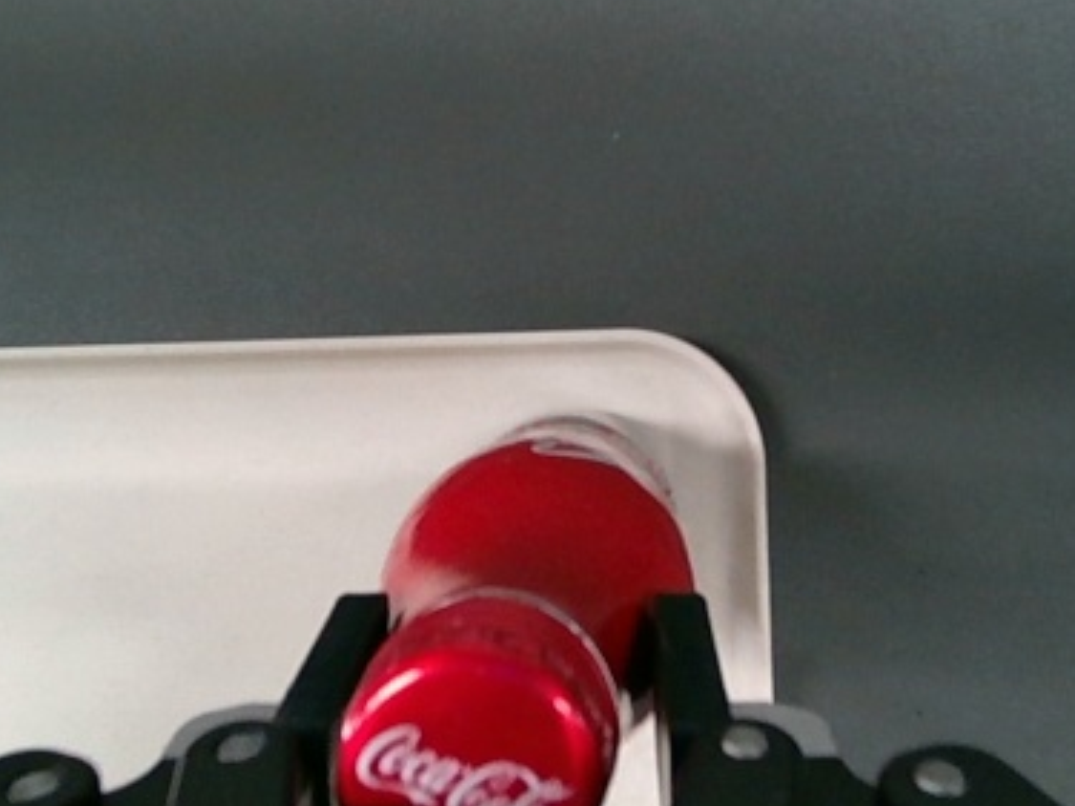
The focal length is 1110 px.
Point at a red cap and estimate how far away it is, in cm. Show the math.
Position in the image: (483, 718)
Edge pixels: (352, 707), (602, 791)
Size in pixels = √((602 - 352)² + (791 - 707)²) = 264 px
Actual size ≈ 2.6 cm
Depth = focal length × actual size / size in pixels = 1110 × 2.6 / 264 = 10.9 cm
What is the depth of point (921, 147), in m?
0.293
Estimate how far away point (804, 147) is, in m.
0.296
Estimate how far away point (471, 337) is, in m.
0.296
